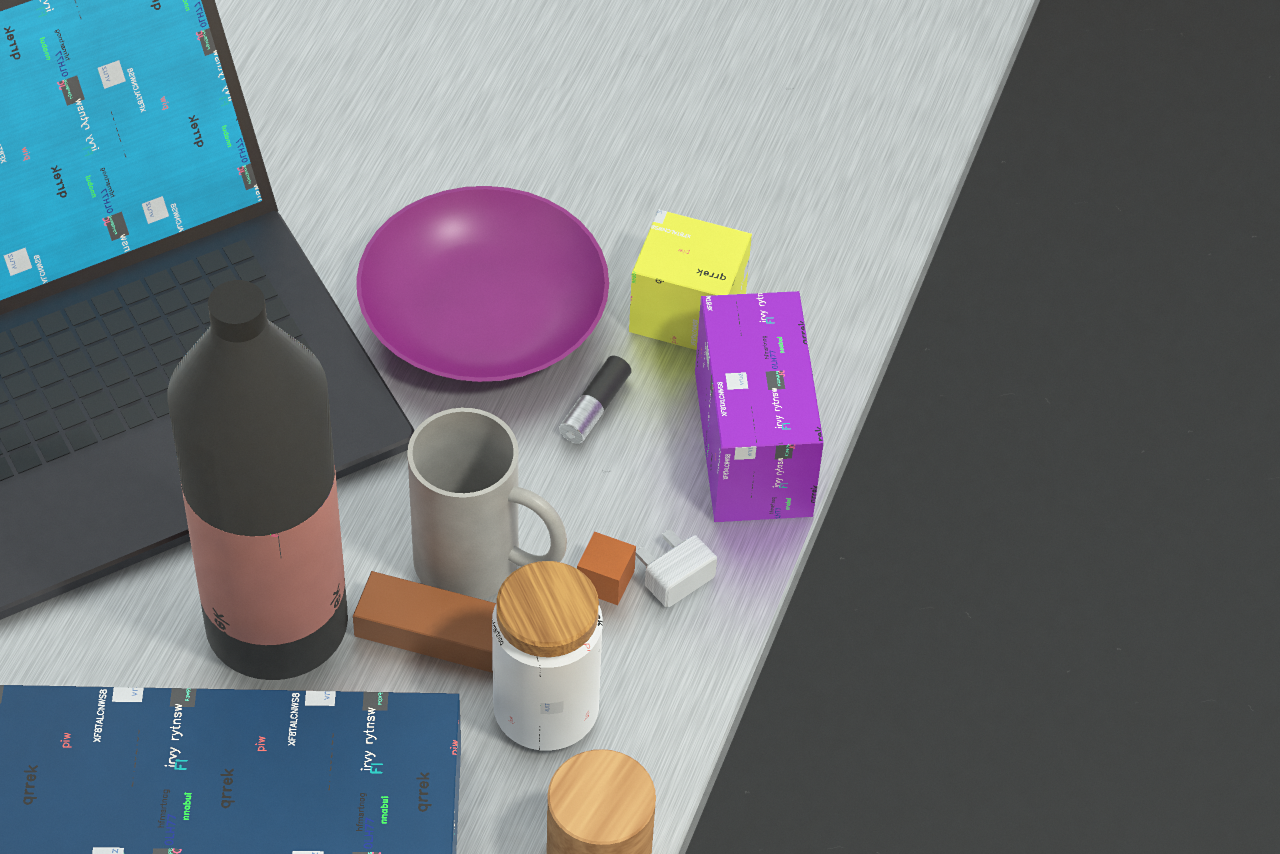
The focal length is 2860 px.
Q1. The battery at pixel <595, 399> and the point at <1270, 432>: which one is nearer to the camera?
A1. The battery at pixel <595, 399> is closer.

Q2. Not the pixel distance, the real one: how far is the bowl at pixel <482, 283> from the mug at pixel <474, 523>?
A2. The distance is about 0.26 m.

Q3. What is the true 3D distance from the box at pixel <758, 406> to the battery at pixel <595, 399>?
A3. About 0.13 m.

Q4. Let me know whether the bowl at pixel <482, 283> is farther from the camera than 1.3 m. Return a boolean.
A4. True

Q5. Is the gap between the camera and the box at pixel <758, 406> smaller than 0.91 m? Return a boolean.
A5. False

